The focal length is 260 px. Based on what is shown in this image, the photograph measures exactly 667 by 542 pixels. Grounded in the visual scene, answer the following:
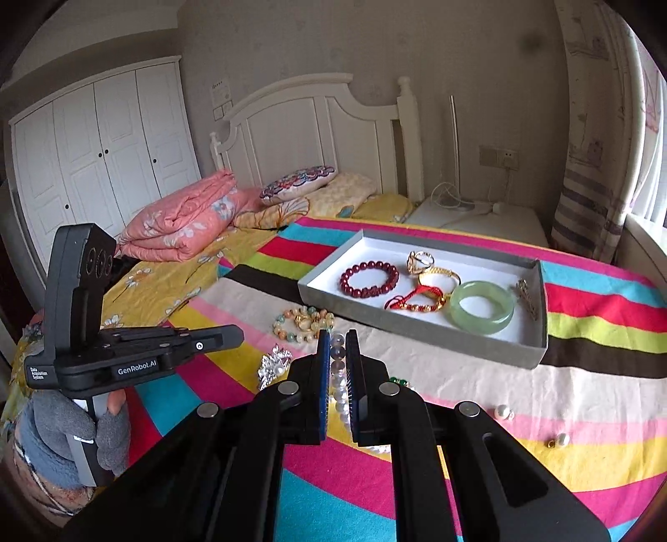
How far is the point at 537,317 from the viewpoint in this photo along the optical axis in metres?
0.213

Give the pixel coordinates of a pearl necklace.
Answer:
[339, 369]

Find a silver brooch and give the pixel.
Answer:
(273,366)

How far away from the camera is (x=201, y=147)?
1.835 m

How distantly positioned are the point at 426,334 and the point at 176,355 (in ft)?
0.699

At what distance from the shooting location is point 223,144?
159.5 cm

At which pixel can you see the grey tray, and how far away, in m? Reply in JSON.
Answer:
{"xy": [417, 336], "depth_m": 0.243}

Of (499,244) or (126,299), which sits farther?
(126,299)

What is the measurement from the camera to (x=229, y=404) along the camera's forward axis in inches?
8.40

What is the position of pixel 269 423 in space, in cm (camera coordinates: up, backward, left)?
(-4.1, -6.2, 1.8)

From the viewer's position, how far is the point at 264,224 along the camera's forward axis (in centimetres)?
106.3

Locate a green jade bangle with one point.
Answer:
[482, 307]

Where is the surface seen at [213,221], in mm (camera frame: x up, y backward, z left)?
(248, -1064, 555)

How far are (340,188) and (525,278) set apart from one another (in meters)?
0.886

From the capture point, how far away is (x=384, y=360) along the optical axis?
235mm

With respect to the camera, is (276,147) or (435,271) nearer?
(435,271)

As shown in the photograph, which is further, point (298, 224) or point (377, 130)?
point (377, 130)

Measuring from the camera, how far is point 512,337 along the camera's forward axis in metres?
0.216

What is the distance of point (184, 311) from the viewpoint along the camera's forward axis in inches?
14.11

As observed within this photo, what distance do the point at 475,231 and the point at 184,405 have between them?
2.765 ft

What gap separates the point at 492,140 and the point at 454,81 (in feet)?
0.961
